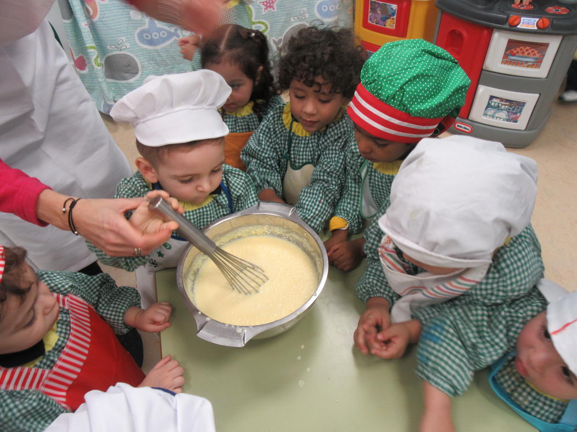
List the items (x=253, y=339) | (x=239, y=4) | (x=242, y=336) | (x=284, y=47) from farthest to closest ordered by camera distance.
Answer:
(x=239, y=4) → (x=284, y=47) → (x=253, y=339) → (x=242, y=336)

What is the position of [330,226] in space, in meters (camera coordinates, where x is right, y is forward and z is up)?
(0.11, 1.00, -0.03)

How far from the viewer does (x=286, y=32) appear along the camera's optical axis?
2.46 meters

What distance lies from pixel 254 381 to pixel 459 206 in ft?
1.62

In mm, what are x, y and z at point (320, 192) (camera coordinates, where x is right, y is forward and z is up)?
(92, 1057, 66)

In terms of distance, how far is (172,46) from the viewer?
2246mm

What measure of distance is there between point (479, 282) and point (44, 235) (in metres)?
1.11

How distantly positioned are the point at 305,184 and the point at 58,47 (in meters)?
0.79

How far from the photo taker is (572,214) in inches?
66.4

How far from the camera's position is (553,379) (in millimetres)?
571

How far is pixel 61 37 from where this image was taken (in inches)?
90.0

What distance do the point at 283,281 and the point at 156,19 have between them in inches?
29.8

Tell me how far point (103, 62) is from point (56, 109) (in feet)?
4.79

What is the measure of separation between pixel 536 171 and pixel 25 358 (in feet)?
3.19

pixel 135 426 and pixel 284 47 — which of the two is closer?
pixel 135 426

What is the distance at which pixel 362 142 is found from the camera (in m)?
0.92

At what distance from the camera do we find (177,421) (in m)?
0.46

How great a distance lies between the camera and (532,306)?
66cm

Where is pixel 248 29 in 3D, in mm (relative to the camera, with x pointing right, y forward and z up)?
(-144, 1346, 672)

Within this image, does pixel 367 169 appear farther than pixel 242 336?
Yes

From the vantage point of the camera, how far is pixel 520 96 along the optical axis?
1.83 m

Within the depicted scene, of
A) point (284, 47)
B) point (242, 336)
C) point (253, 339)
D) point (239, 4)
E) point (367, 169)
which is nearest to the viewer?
point (242, 336)

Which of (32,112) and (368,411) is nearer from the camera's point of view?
(368,411)
